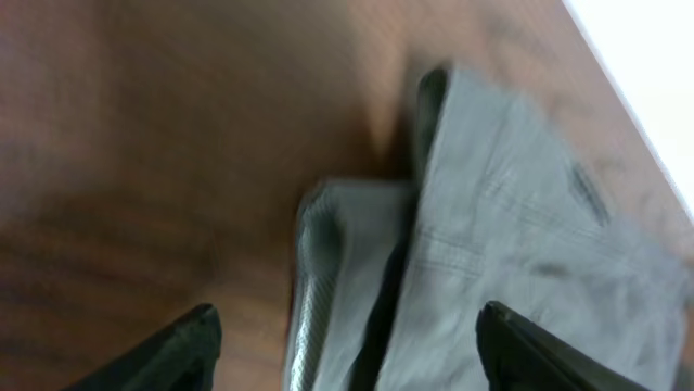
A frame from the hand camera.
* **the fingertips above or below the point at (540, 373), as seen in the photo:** above
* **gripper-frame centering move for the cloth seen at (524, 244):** 116 mm to the right, 59 mm down
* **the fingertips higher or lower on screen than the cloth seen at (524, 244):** lower
